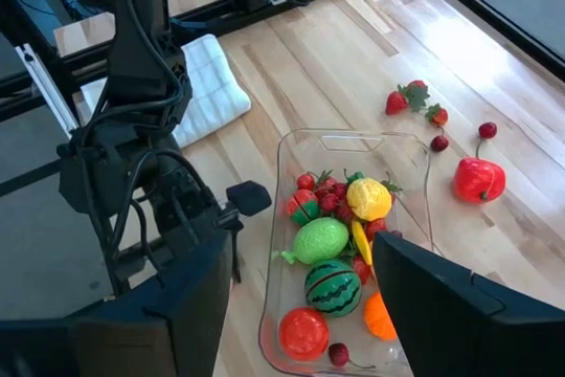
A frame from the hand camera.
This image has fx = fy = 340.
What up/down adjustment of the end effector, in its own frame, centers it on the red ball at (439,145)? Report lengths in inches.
The up/down offset of the red ball at (439,145) from the tool axis, in the end effector's frame, is 2.3 inches down.
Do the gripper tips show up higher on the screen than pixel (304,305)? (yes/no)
Yes.
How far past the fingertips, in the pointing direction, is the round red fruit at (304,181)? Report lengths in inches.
The forward distance from the fingertips along the approach axis to the round red fruit at (304,181) is 13.0 inches.
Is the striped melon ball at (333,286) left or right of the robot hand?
Relative to the end effector, the striped melon ball at (333,286) falls on the right.
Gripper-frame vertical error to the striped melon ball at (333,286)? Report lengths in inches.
The gripper's vertical error to the striped melon ball at (333,286), expressed in its own frame, is 6.5 inches down.
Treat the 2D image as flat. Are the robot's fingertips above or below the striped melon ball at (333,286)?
In the 2D image, the robot's fingertips are above the striped melon ball at (333,286).
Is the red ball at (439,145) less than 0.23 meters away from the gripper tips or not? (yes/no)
no
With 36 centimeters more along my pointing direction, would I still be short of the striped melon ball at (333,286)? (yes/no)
no
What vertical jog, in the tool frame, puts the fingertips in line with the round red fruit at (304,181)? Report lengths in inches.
The gripper's vertical error to the round red fruit at (304,181), expressed in its own frame, is 3.8 inches down.
